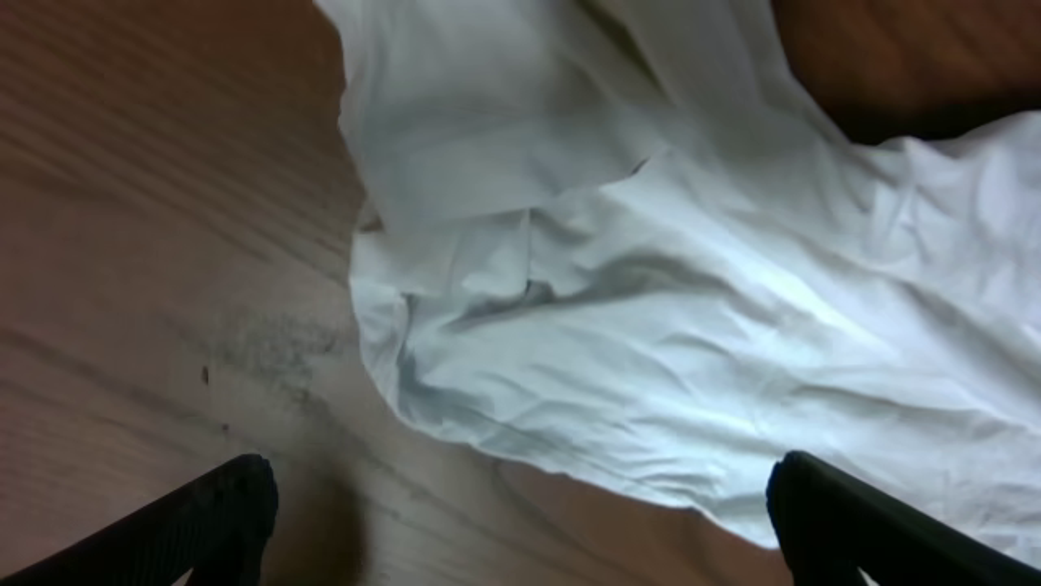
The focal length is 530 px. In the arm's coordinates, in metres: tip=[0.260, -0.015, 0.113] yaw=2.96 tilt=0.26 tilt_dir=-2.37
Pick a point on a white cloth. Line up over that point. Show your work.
White cloth: at (685, 290)
Where the gripper would land: (474, 304)
Gap right in the picture ≈ 0.089 m
Gap up in the picture ≈ 0.004 m
Picture right, in the arm's axes = (cos(yaw), sin(yaw)) = (cos(2.96), sin(2.96)) = (-0.984, 0.181)
Picture up, in the arm's axes = (-sin(yaw), cos(yaw)) = (-0.181, -0.984)
Move = gap right · picture right + gap up · picture up = 0.089 · (-0.984, 0.181) + 0.004 · (-0.181, -0.984) = (-0.088, 0.012) m
Target = tip + move = (0.260, -0.015) + (-0.088, 0.012) = (0.172, -0.003) m
Length of the move = √((-0.088)² + 0.012²) = 0.089 m
Lined up to begin with (within 0.02 m)? 0.089 ≥ 0.02, so no
